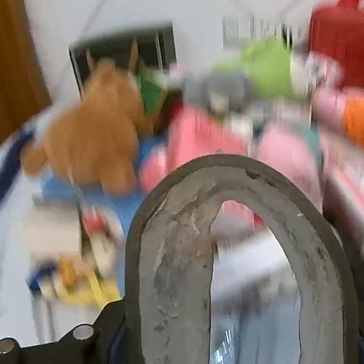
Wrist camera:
### I need to know: is the spot at pixel 68,149 over 0.14 meters from the camera?
Yes.

### Find the distance between the spot at pixel 271,48 and the camera. Answer in a sentence.
From where the picture was taken, the spot at pixel 271,48 is about 0.463 meters away.

### Is the spot at pixel 84,157 farther from the camera than the spot at pixel 13,45, or is it the other way around? Answer in a sentence.
Comparing the spot at pixel 84,157 with the spot at pixel 13,45, the object at greater depth is the spot at pixel 13,45.

